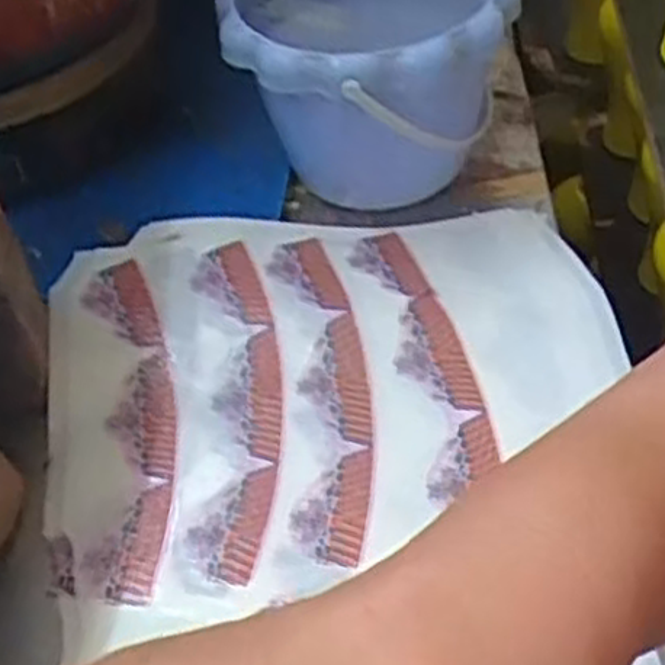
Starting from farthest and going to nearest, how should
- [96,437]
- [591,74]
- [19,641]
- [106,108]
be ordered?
[591,74], [106,108], [96,437], [19,641]

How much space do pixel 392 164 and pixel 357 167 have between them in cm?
2.2

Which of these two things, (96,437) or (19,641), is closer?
(19,641)

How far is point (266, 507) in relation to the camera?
46.1 cm

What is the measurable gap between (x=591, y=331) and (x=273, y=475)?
17.4cm

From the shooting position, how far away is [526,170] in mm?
622

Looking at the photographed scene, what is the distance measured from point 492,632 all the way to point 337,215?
45.2 cm

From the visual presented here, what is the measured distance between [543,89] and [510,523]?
4.047 ft

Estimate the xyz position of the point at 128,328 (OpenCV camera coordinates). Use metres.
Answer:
(-0.106, -0.001, 0.546)

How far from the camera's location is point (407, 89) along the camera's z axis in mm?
518

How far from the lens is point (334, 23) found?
2.094 ft

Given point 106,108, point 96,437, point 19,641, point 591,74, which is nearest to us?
point 19,641

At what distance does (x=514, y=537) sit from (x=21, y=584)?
0.322 m

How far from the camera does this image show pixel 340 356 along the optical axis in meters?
0.519

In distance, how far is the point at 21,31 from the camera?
1.694 feet

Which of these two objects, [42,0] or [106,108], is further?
[106,108]

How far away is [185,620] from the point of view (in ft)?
1.389

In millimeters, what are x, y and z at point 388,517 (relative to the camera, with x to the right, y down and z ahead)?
(25, 82, 449)

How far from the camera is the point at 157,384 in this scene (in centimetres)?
52.0

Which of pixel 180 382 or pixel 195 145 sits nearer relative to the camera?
pixel 180 382

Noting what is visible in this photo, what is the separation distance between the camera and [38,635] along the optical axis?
0.431 m

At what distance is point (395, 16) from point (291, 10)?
66mm

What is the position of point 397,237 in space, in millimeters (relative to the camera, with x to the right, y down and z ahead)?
(37, -53, 582)
